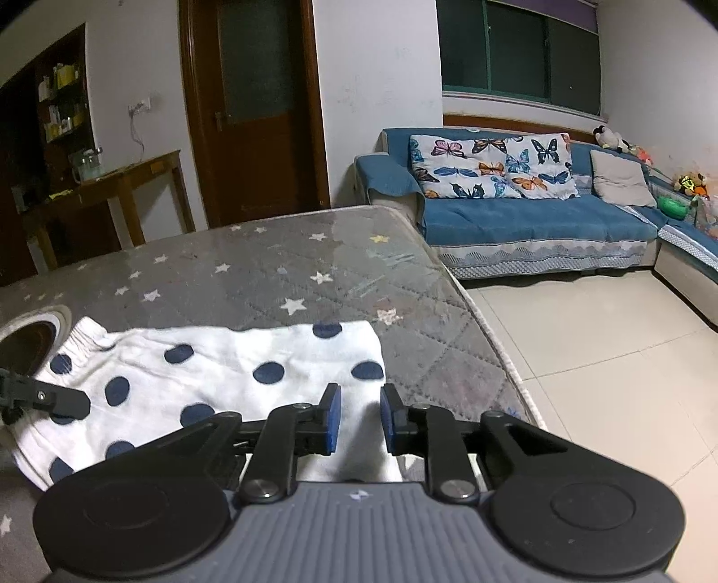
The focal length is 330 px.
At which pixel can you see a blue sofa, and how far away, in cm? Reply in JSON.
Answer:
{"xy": [538, 224], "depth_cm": 136.8}

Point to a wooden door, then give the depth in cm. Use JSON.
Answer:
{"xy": [252, 112], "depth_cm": 190.6}

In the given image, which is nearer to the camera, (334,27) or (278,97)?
(334,27)

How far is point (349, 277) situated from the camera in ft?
1.115

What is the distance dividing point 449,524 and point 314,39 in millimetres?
2209

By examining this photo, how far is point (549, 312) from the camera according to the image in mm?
1322

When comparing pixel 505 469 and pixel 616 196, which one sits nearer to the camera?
pixel 505 469

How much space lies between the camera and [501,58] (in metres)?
2.081

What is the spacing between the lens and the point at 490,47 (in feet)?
6.643

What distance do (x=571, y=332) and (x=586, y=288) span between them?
0.456 m

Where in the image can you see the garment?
(215, 358)

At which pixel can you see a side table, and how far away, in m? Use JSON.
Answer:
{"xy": [112, 179], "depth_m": 1.153}

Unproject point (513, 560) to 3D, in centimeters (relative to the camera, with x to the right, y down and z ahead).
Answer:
(2.3, 3.8, 3.5)

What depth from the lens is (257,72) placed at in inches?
69.01

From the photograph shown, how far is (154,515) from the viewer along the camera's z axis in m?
0.041

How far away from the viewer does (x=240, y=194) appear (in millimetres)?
2183

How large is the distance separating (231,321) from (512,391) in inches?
9.43

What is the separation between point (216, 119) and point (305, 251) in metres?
2.143

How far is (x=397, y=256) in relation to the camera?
372mm

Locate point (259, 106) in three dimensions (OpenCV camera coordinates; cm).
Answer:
(-67.7, -138.5, 189.2)

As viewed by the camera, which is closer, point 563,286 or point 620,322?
point 620,322
